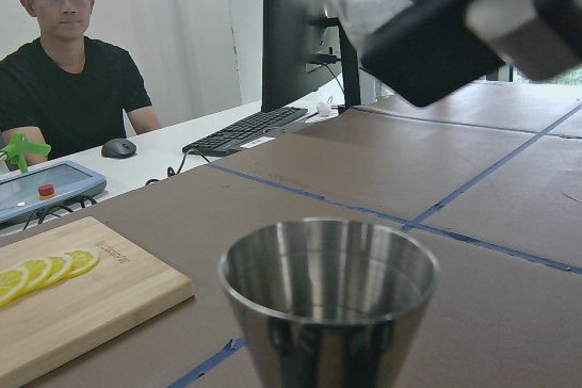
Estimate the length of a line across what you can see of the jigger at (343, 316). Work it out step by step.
True size ≈ 4.1 cm
Opposite edges: (236, 316), (421, 316)
Size in pixels = 421 - 236 = 185 px
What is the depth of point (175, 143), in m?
1.38
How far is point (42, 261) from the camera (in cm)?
49.8
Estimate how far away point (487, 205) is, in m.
0.59
